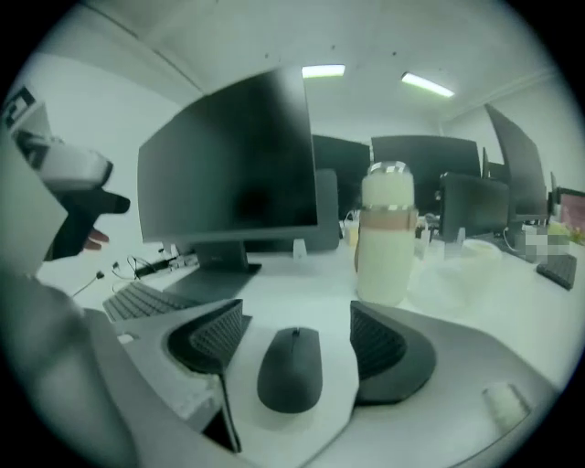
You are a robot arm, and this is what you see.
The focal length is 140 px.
camera-to-point (286,278) distance (centimeters) ... 31.9
closer: point (335,142) or point (276,159) ... point (276,159)
point (322,175) camera depth (centimeters) ... 36.8
camera-to-point (192,286) distance (centimeters) ... 27.7
3D dist point (269,206) to point (192,286) (centimeters) ... 26.9
